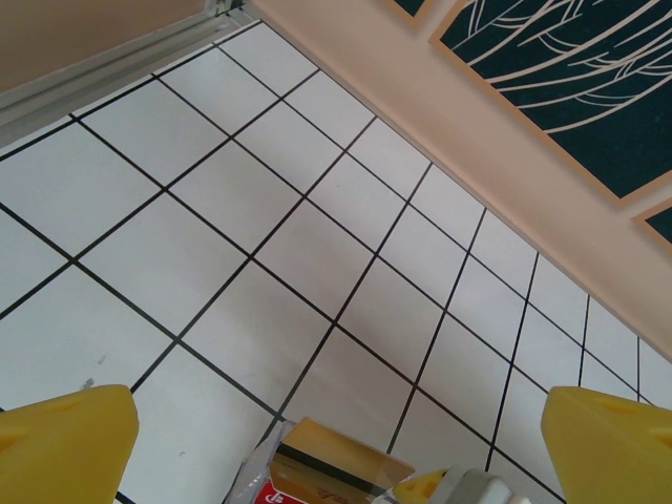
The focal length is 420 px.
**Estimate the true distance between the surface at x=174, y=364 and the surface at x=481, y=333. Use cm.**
32.7

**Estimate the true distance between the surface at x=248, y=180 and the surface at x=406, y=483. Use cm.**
30.5

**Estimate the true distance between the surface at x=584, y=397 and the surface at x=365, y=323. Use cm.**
32.7

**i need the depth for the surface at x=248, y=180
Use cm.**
42.3

